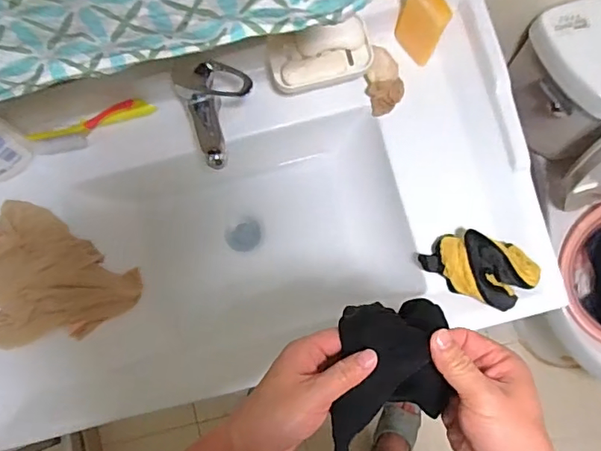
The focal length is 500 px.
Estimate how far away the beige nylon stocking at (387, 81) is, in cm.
70.1
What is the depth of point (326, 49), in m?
0.66
